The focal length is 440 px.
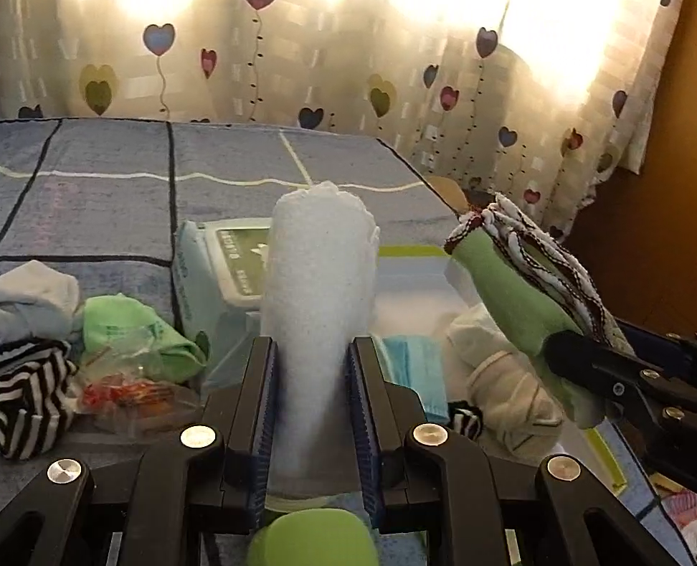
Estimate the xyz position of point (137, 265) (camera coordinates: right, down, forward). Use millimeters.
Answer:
(-169, -11, 325)

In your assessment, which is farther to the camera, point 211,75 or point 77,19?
point 211,75

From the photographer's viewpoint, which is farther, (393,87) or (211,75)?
(393,87)

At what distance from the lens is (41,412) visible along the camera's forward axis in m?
0.201

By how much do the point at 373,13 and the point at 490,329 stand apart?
57.4cm

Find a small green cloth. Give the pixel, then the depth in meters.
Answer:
(139, 335), 0.256 meters

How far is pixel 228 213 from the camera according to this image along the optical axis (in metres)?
0.423

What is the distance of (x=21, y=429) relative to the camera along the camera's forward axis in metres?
0.188

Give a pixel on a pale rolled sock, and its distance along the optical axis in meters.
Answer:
[24, 306], 0.220 meters

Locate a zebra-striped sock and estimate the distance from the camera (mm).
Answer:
(24, 396), 197 mm

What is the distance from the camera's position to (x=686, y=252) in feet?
2.561

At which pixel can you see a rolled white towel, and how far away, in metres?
(320, 281), 0.130 metres

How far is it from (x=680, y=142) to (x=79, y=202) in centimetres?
113.2

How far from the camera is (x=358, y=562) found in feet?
0.528

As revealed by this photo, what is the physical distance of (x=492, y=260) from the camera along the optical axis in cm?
17.7

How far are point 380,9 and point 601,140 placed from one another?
58.1cm

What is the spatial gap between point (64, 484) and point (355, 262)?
0.104 metres

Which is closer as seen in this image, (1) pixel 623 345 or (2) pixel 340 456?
(2) pixel 340 456

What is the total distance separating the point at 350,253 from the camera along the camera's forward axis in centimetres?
14.0

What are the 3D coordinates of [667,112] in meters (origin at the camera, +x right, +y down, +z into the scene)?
(0.765, -0.368, 0.776)

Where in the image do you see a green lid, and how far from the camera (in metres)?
(315, 565), 0.155 metres

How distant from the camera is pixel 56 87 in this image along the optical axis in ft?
1.589
